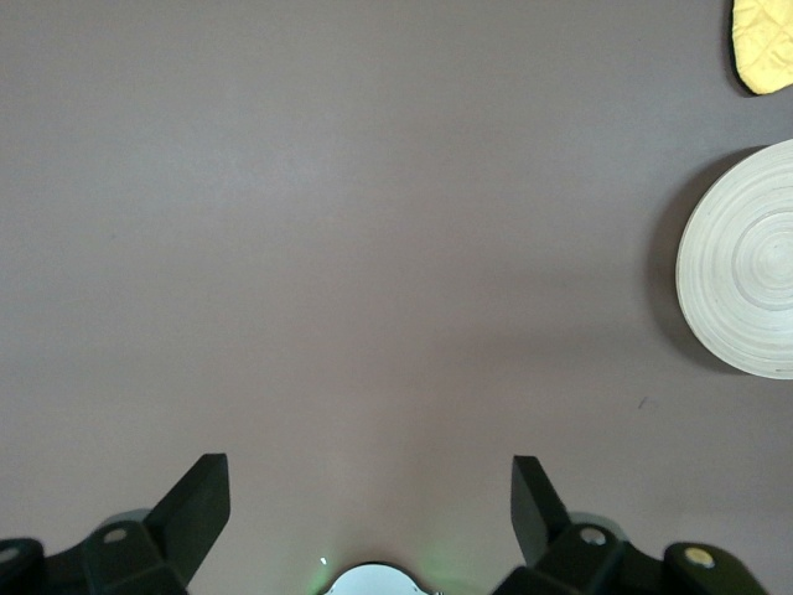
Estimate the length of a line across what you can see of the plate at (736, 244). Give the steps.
True span ≈ 25.3 cm
Opposite edges: (734, 166), (734, 366)
Span in pixels = 366 − 166 = 200 px
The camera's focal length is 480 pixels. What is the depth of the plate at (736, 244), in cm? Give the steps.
Depth = focal length × true span / span in pixels = 480 × 25.3 / 200 = 60.7 cm
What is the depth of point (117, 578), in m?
0.09
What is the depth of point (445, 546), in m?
0.71
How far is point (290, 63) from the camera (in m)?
0.59
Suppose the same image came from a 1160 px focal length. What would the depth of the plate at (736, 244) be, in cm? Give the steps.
Depth = focal length × true span / span in pixels = 1160 × 25.3 / 200 = 146.7 cm
